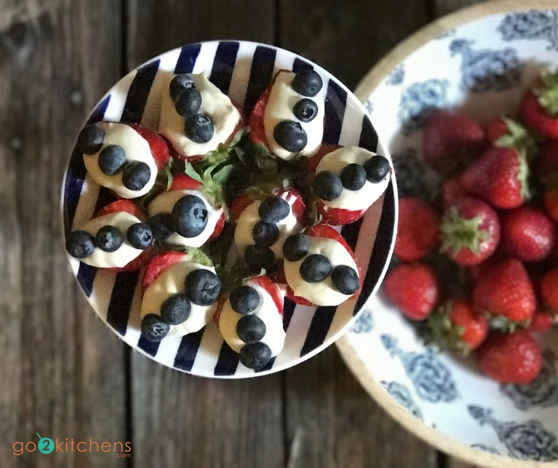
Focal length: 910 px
(1) What is the Euclidean distance between the stuffed strawberry at pixel <122, 156> and the blue and white striped plate at pixel <245, 91>? Round it.
Solution: 7 cm
(2) please estimate depth for the red strawberry at pixel <139, 216>
Round it.
Solution: 43 cm
(3) How far is the red strawberry at pixel <139, 216> to the blueberry at pixel <189, 216>? Round it.
Solution: 4 cm
(4) how wide is the blue and white striped plate at pixel <245, 91>, more than 30 cm?
Solution: no
(5) Set the gripper width for the stuffed strawberry at pixel <122, 156>: how wide is it? Round it.
Solution: 4 cm
(6) how wide the blueberry at pixel <189, 216> is? Round it.
Solution: 2 cm
(7) Determine the physical width of the whole strawberry at pixel <469, 231>. Round it.
Solution: 3 cm
